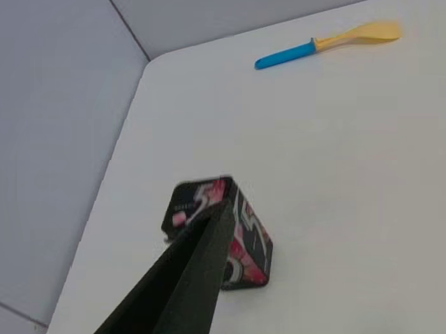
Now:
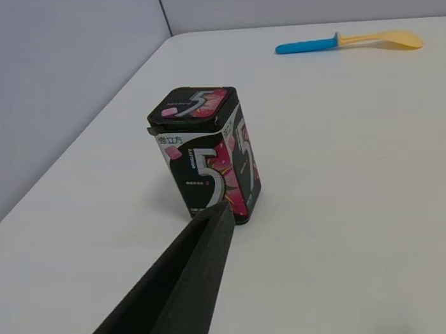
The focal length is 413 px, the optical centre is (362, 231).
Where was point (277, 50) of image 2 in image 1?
[257, 65]
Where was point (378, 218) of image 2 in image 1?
[384, 262]
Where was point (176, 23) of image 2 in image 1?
[149, 45]
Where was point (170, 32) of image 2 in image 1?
[147, 57]
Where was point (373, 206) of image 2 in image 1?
[378, 248]
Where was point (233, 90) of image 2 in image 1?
[230, 180]
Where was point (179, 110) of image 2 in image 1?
[187, 215]
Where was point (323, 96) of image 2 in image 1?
[312, 118]
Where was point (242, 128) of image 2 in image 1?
[246, 208]
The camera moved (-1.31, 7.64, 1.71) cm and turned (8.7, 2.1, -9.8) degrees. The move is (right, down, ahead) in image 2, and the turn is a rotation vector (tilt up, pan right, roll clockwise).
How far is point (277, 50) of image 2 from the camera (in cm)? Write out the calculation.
Same point in image 1: (257, 65)
Lens distortion: small
Without the rotation = (257, 65) rotated by (-8.7, -2.1, 9.8) degrees = (270, 117)
Shift in y = 117 - 50 = 67 px
Pixels from centre = 117 - 231 = -114 px
Depth = (focal length × move down - pixels from centre × move ahead) / shift = (413 × 7.64 - (-114) × 1.71) / 67 = (3155.32 - (-194.94)) / 67 = 3350.26 / 67 = 50.0 cm
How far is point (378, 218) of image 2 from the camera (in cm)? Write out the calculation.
Same point in image 1: (384, 262)
Lens distortion: small
Without the rotation = (384, 262) rotated by (-8.7, -2.1, 9.8) degrees = (358, 328)
Shift in y = 328 - 218 = 110 px
Pixels from centre = 328 - 231 = 97 px
Depth = (focal length × move down - pixels from centre × move ahead) / shift = (413 × 7.64 - 97 × 1.71) / 110 = (3155.32 - 165.87) / 110 = 2989.45 / 110 = 27.2 cm
